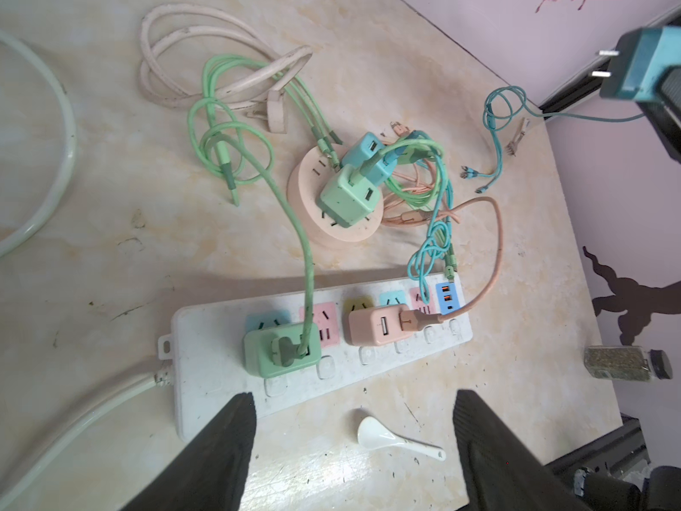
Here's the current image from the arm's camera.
- What's the spacing between the jaw tips and the green adapter near 282,353?
[A] 6.9 centimetres
[B] 3.4 centimetres
- A
- After going 7 centimetres forward, am I still short of the peach adapter near 376,332?
[A] No
[B] Yes
- B
- The peach adapter near 376,332, left of the hand or right of it?
[A] left
[B] right
- B
